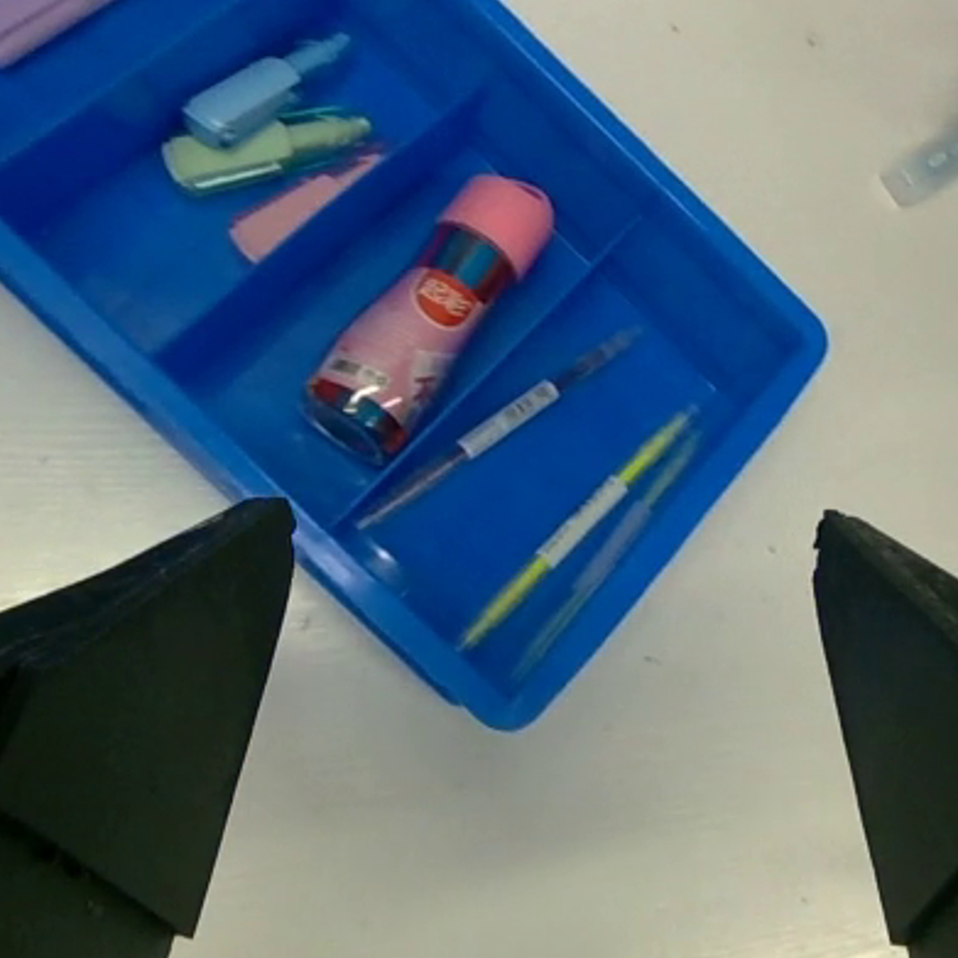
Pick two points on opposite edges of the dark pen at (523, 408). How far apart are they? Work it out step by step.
Real size ≈ 14.9 cm
Opposite edges: (361, 525), (636, 328)
Size in the image = sqrt((636 - 361)^2 + (525 - 328)^2) = 338 px
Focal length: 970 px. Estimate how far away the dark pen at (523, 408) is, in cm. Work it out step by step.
Distance = focal length * real size / size in the image = 970 * 14.9 / 338 = 42.8 cm
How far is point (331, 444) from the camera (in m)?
0.383
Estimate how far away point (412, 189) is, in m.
0.414
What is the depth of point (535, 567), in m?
0.391
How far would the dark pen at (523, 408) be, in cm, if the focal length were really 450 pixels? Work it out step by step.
Distance = focal length * real size / size in the image = 450 * 14.9 / 338 = 19.8 cm
